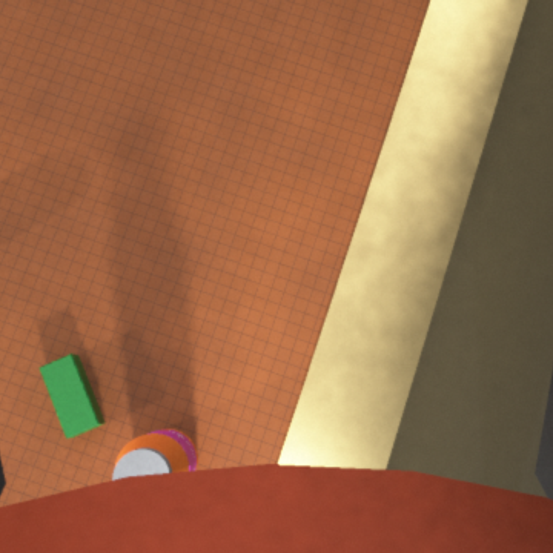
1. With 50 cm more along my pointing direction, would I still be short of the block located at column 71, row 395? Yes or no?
no
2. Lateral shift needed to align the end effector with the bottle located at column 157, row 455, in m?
My estimate is 0.056 m to the left.
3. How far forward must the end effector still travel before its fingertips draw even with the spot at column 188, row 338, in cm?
Roughly 35.2 cm ahead of the tips.
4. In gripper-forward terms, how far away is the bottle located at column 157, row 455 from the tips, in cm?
I'd say 21.1 cm.
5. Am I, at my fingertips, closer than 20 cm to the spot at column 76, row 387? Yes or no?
no
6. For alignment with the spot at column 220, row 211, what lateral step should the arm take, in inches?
1.2 in to the left.
